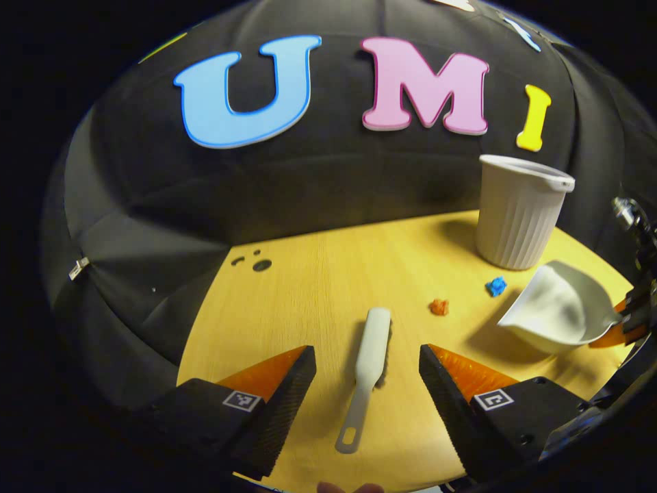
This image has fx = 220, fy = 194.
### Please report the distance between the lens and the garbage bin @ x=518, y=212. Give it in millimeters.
307 mm

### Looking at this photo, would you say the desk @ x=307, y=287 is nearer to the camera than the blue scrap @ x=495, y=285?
No

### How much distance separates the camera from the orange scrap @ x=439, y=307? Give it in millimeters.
324 mm

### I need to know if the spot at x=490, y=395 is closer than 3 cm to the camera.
No

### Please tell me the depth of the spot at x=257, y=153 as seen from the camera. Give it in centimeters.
42.5 cm

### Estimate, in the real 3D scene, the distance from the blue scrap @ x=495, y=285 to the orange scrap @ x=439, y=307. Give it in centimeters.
13.5 cm

